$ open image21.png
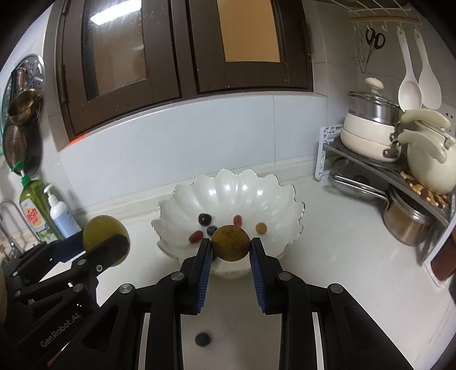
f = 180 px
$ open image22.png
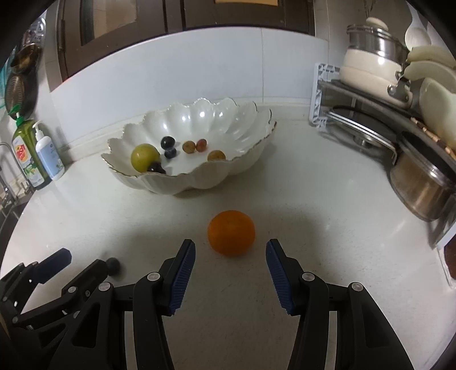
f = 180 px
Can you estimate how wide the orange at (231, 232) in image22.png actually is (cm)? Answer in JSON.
{"estimate_cm": 4.5}

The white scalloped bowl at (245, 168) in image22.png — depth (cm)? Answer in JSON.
{"estimate_cm": 21.8}

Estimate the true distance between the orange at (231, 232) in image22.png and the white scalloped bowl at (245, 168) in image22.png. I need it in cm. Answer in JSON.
{"estimate_cm": 9.6}

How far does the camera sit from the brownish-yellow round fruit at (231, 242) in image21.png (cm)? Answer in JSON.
{"estimate_cm": 11.1}

